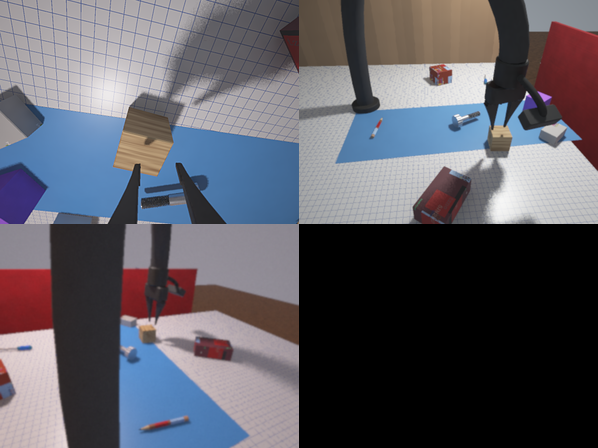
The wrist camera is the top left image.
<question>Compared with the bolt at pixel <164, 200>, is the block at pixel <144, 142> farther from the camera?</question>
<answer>no</answer>
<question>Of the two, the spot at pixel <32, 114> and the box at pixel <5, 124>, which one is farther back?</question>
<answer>the spot at pixel <32, 114></answer>
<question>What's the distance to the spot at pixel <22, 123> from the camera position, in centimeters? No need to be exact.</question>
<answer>16 cm</answer>
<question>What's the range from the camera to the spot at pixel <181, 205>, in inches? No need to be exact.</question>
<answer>11 in</answer>
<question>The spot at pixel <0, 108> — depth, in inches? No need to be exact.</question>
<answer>6 in</answer>
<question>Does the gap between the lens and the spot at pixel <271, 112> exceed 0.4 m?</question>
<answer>no</answer>
